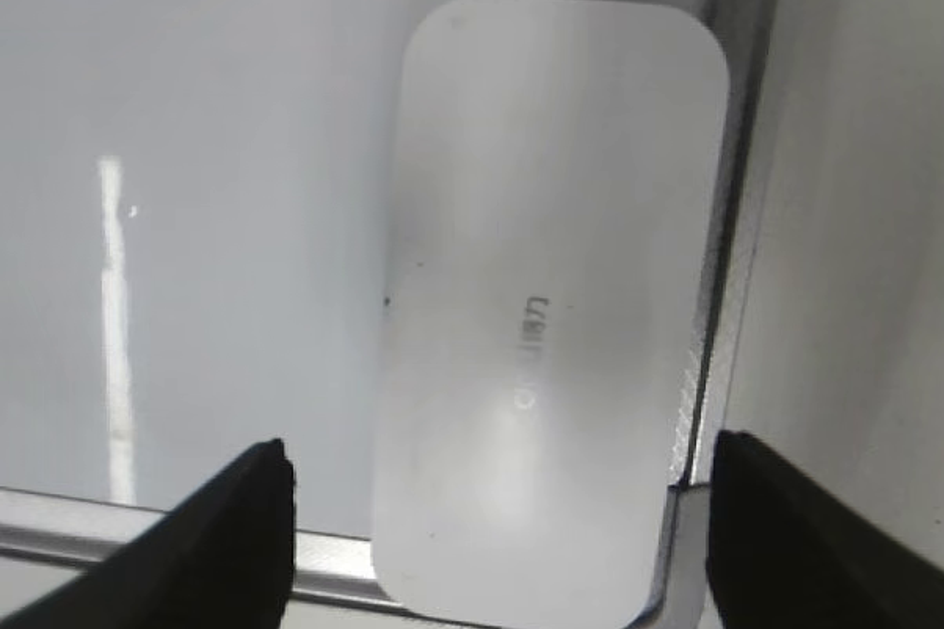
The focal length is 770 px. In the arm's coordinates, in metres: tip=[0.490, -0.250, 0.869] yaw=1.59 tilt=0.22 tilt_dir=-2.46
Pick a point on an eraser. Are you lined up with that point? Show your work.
Eraser: at (551, 309)
Going straight down, the gripper lands at: (523, 389)
Gap right in the image ≈ 0.005 m
Gap up in the image ≈ 0.018 m
Image right, in the arm's axes = (cos(yaw), sin(yaw)) = (cos(1.59), sin(1.59)) = (-0.019, 1.000)
Image up, in the arm's axes = (-sin(yaw), cos(yaw)) = (-1.000, -0.019)
Move = gap right · image right + gap up · image up = 0.005 · (-0.019, 1.000) + 0.018 · (-1.000, -0.019) = (-0.018, 0.005) m
Goal = tip + move = (0.490, -0.250) + (-0.018, 0.005) = (0.472, -0.245) m
Length of the move = √((-0.018)² + 0.005²) = 0.019 m
Lined up (within 0.02 m)? 0.019 < 0.02, so yes
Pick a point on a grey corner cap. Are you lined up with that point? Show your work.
Grey corner cap: at (676, 623)
Going straight down, the gripper lands at: (523, 389)
Gap right in the image ≈ 0.037 m
Gap up in the image ≈ -0.062 m
Image right, in the arm's axes = (cos(yaw), sin(yaw)) = (cos(1.59), sin(1.59)) = (-0.019, 1.000)
Image up, in the arm's axes = (-sin(yaw), cos(yaw)) = (-1.000, -0.019)
Move = gap right · image right + gap up · image up = 0.037 · (-0.019, 1.000) + (-0.062) · (-1.000, -0.019) = (0.061, 0.038) m
Goal = tip + move = (0.490, -0.250) + (0.061, 0.038) = (0.551, -0.212) m
Length of the move = √(0.061² + 0.038²) = 0.072 m
Lined up (within 0.02 m)? 0.072 ≥ 0.02, so no
